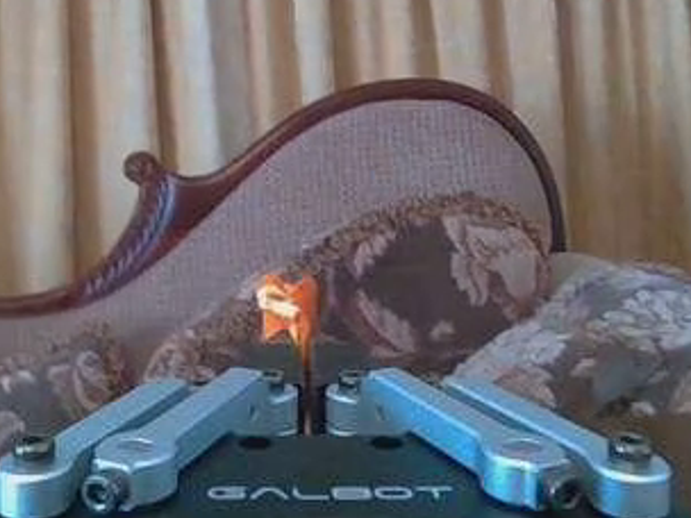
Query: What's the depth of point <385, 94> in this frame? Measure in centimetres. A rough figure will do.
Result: Around 173 cm.
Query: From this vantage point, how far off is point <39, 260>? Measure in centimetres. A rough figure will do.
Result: Around 221 cm.
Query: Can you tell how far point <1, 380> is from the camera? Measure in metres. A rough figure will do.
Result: Around 1.49 m.
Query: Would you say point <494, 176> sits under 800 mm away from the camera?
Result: No.
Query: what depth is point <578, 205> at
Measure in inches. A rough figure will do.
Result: Around 94 in.
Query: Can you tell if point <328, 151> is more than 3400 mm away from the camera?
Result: No.
